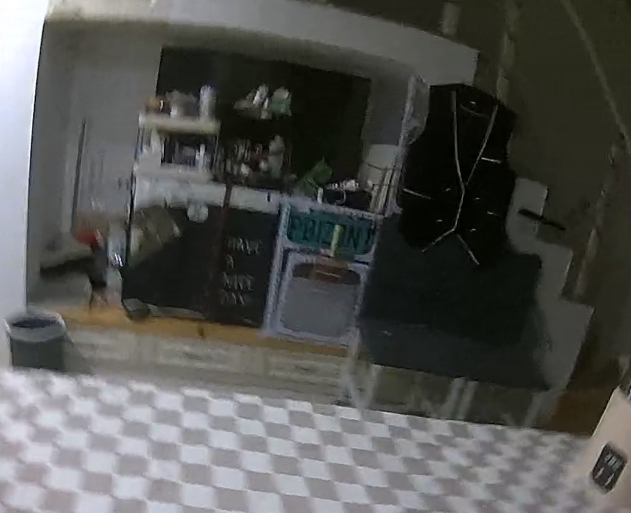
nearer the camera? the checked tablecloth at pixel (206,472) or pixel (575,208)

the checked tablecloth at pixel (206,472)

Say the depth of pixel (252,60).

~2.40 m

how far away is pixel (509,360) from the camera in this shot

~2.23 m

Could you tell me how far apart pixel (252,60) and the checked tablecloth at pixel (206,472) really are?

~2.13 m

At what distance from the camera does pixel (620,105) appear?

~2.31 m

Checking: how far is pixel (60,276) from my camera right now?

~2.32 m

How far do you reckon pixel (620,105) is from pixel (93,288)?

~2.58 m

